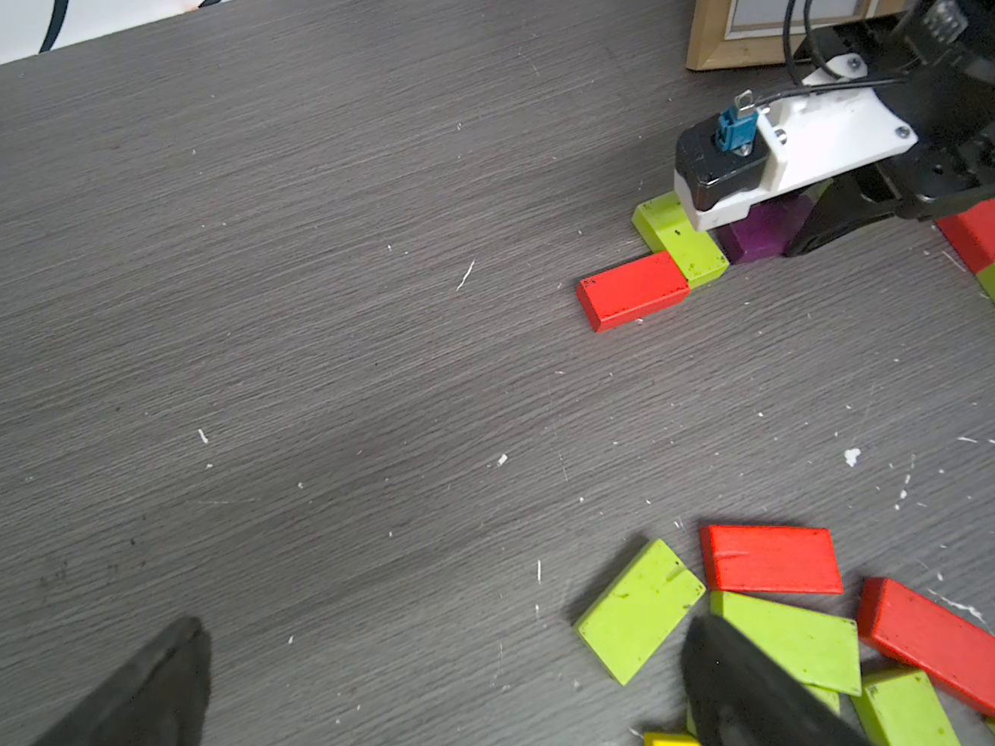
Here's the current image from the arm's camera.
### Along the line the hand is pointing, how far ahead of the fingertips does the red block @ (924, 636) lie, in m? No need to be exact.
Around 0.09 m to go.

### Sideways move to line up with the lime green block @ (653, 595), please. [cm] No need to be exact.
It comes to 10 cm to the right.

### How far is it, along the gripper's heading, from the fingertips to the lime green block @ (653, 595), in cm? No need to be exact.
11 cm more.

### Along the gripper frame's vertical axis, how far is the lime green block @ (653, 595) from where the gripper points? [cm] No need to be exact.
Go 11 cm down.

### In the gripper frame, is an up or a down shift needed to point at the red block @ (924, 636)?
You'd move down.

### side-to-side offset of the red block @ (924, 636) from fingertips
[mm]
About 221 mm to the right, I think.

